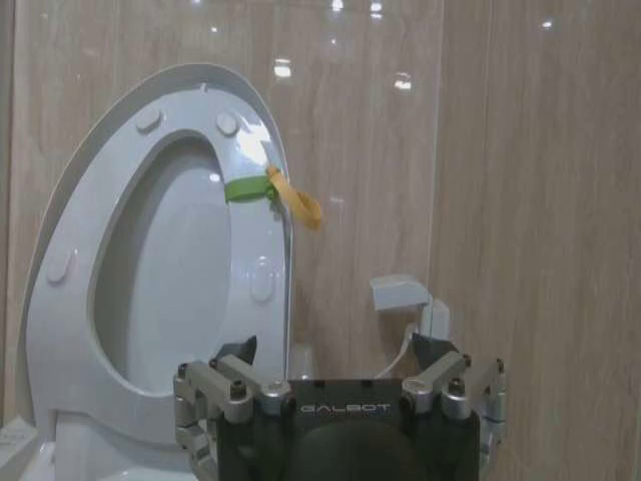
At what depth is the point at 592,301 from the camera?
0.313 m

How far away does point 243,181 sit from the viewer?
49.4cm

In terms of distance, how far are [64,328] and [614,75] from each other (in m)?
0.692

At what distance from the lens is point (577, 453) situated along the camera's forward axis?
316 mm

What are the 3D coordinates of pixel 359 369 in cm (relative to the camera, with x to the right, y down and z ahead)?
(9.0, 24.0, 83.0)

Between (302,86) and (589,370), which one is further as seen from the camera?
(302,86)

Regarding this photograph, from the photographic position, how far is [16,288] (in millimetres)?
776

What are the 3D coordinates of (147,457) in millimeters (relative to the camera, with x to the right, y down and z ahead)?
(-268, 242, 485)

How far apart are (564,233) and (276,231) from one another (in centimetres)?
35.6

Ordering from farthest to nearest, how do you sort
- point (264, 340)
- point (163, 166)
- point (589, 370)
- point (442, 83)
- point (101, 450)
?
point (442, 83) → point (163, 166) → point (101, 450) → point (264, 340) → point (589, 370)

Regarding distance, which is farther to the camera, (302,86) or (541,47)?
(302,86)

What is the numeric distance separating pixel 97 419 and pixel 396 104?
2.519 feet

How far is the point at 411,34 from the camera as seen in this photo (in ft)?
2.677

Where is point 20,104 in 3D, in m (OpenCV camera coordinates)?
(-0.755, -0.261, 0.796)

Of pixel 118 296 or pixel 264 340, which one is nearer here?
pixel 264 340

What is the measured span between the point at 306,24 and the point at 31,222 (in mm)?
779

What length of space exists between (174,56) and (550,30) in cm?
79.6

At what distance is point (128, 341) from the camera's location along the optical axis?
1.622ft

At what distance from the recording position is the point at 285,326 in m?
0.435

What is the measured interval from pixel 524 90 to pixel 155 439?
627 millimetres

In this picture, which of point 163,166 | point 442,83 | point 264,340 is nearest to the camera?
point 264,340

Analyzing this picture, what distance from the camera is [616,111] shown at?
0.306 meters

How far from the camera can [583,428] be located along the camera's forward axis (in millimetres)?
312
